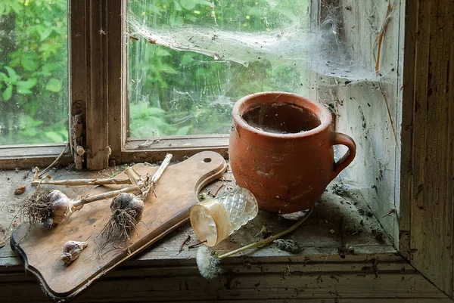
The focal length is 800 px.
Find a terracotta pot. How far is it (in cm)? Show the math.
Location: (284, 150)
Edge pixels: (244, 97), (319, 196)
Size in pixels = sqrt((319 - 244)^2 + (196 - 97)^2) = 124 px
Physical size: about 15.9 cm
Distance from the camera = focal length * physical size / size in pixels = 800 * 15.9 / 124 = 102.6 cm
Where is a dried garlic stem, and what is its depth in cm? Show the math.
Location: (82, 182)
Edge pixels: (32, 182), (130, 181)
Size in pixels = sqrt((130 - 32)^2 + (182 - 181)^2) = 98 px
Physical size: about 13.5 cm
Distance from the camera = focal length * physical size / size in pixels = 800 * 13.5 / 98 = 110.2 cm
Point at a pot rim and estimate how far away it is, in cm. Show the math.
Location: (317, 130)
Edge pixels: (231, 111), (331, 119)
Size in pixels = sqrt((331 - 231)^2 + (119 - 111)^2) = 100 px
Physical size: about 12.9 cm
Distance from the camera = focal length * physical size / size in pixels = 800 * 12.9 / 100 = 103.2 cm
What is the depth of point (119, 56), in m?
1.115
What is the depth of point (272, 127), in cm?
110.5
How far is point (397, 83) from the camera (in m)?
0.960
